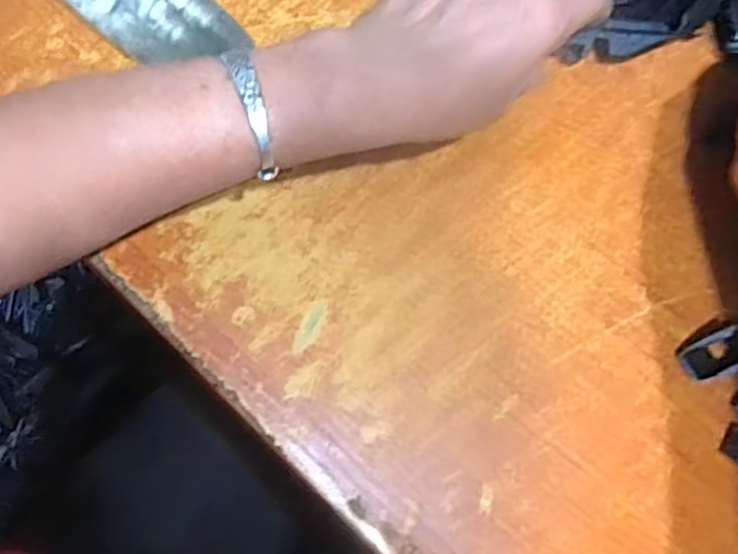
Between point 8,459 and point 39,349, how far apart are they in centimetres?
12.6

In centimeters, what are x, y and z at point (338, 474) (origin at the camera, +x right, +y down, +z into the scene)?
(-1.6, 8.6, 30.3)

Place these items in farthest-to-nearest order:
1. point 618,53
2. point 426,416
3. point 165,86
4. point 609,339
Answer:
point 618,53, point 609,339, point 426,416, point 165,86

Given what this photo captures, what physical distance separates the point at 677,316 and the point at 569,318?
5.3 centimetres

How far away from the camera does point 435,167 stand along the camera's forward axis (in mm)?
355

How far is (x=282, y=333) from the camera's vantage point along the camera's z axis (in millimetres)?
311

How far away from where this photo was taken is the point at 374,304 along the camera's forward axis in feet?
1.073

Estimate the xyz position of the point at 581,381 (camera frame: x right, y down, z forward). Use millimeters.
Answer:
(95, 47, 344)

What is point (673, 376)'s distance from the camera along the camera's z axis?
355mm

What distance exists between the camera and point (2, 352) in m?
0.706

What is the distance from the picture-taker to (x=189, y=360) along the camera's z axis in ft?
0.971

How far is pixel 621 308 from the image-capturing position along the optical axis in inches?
14.16

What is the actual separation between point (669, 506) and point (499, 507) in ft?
0.254

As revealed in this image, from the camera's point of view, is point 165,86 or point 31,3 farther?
point 31,3

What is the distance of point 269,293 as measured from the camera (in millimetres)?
314

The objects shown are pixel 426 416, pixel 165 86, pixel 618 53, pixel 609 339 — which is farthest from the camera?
pixel 618 53

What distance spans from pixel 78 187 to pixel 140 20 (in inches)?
5.44

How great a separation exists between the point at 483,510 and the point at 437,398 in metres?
0.049

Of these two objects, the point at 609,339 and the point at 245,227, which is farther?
the point at 609,339

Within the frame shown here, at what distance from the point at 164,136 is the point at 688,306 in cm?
27.1

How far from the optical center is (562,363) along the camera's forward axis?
344 millimetres

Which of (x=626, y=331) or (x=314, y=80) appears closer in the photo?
(x=314, y=80)

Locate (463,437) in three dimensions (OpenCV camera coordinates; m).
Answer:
(0.039, 0.071, 0.320)
